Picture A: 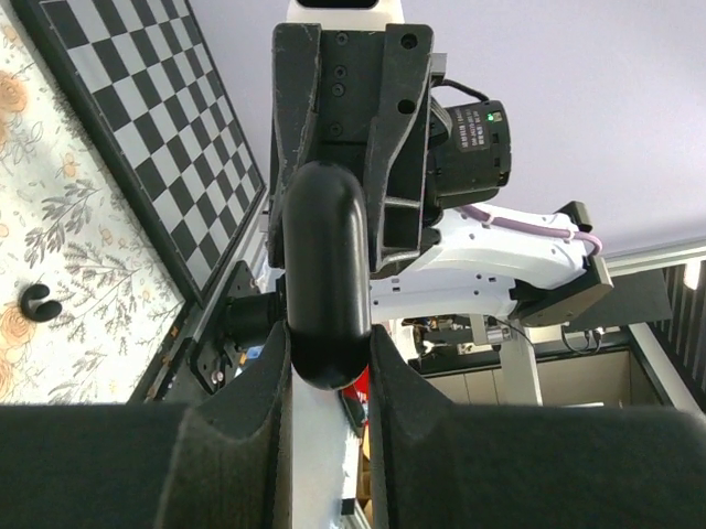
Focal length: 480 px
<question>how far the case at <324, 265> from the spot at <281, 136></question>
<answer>3.1 inches</answer>
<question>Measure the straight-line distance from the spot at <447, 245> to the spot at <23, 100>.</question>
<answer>13.6 inches</answer>
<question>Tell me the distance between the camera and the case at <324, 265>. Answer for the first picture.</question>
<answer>4.9 inches</answer>
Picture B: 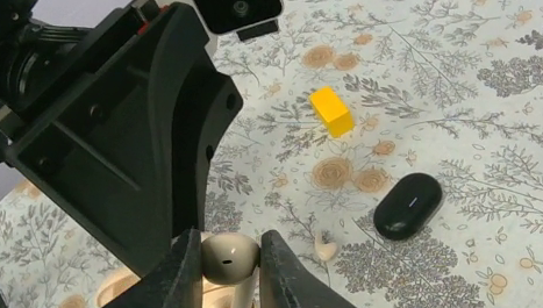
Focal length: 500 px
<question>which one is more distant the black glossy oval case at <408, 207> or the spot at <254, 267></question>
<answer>the black glossy oval case at <408, 207></answer>
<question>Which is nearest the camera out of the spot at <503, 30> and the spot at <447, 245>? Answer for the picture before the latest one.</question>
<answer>the spot at <447, 245></answer>
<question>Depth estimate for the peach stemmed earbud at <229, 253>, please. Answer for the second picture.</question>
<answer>5.4 inches</answer>
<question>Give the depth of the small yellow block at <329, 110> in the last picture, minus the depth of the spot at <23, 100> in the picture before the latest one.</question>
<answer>6.6 inches</answer>
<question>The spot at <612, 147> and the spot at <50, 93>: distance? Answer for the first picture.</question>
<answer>29.8 inches</answer>
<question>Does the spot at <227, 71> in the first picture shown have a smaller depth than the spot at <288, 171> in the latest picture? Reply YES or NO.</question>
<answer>NO</answer>
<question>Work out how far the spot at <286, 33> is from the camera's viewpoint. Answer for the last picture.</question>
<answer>26.5 inches</answer>
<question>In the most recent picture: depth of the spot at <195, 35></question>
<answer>8.8 inches</answer>
